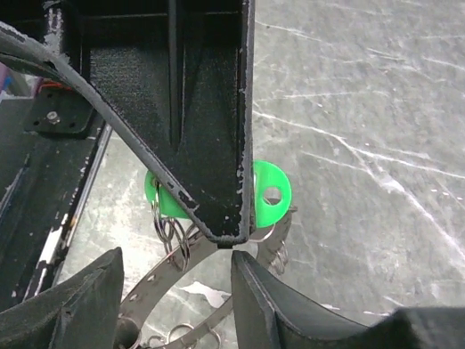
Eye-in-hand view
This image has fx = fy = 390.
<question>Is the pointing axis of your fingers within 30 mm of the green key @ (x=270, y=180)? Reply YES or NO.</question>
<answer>NO.</answer>
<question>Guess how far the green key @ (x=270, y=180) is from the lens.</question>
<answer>127 mm.</answer>
